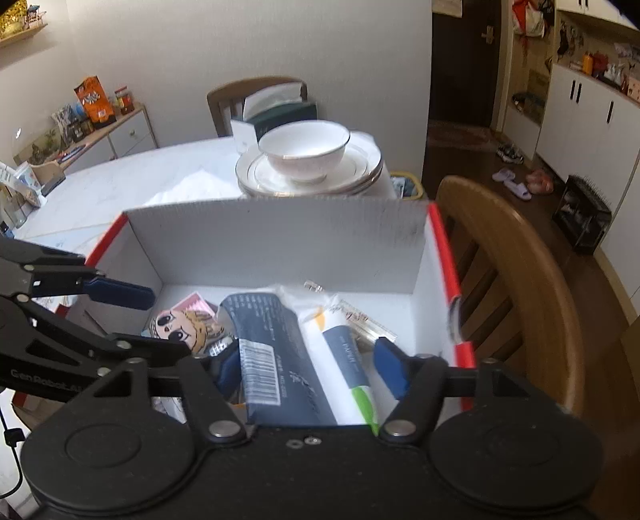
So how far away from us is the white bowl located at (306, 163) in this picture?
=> 327 mm
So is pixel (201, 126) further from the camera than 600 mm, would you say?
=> yes
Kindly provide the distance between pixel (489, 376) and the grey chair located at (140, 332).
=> I can't see the grey chair here.
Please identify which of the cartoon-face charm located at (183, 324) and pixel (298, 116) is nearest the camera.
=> the cartoon-face charm located at (183, 324)
